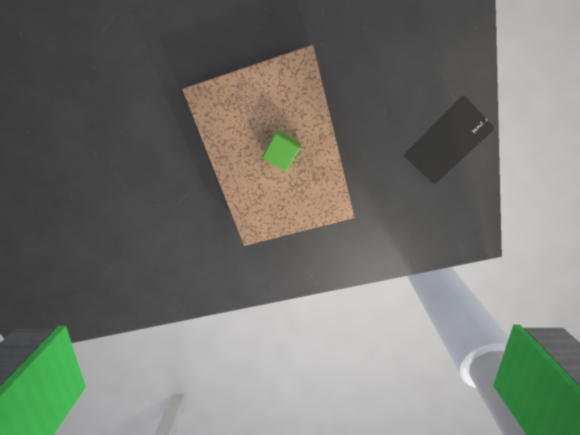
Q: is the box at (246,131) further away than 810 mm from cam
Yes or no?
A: No
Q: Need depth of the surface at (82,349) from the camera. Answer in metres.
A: 1.722
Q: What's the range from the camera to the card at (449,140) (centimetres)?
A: 36.2
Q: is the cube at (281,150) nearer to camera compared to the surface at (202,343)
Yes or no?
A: Yes
